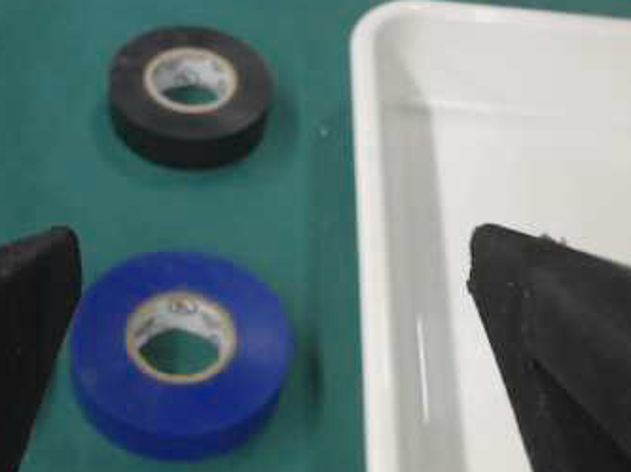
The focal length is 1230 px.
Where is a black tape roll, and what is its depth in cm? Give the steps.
Pixel: (188, 91)
Edge pixels: (110, 97), (270, 97)
Size in pixels = 270 − 110 = 160 px
Actual size ≈ 6.3 cm
Distance from the camera = focal length × actual size / size in pixels = 1230 × 6.3 / 160 = 48.4 cm
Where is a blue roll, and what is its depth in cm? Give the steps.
Pixel: (167, 417)
Edge pixels: (72, 356), (290, 356)
Size in pixels = 290 − 72 = 218 px
Actual size ≈ 7.1 cm
Distance from the camera = focal length × actual size / size in pixels = 1230 × 7.1 / 218 = 40.1 cm
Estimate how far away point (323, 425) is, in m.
0.414
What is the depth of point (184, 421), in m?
0.388
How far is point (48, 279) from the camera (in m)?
0.142
